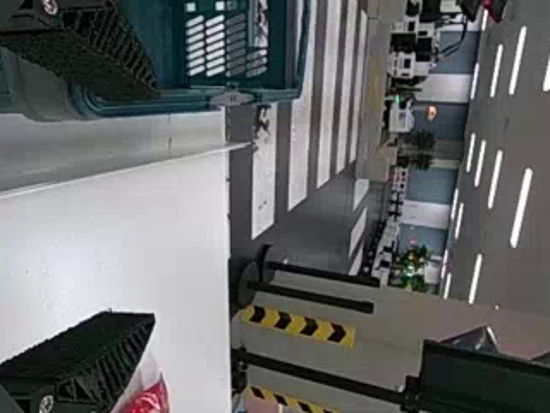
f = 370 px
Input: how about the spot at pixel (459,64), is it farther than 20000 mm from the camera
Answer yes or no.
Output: No
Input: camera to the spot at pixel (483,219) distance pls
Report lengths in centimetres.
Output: I'd estimate 813.9 cm.
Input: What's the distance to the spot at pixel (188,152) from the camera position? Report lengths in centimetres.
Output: The depth is 50.2 cm.
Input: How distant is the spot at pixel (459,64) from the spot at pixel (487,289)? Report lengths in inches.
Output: 336.1 in
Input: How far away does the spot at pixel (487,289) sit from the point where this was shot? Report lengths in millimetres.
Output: Maybe 6954 mm.
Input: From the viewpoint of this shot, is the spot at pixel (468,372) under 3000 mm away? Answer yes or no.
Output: Yes
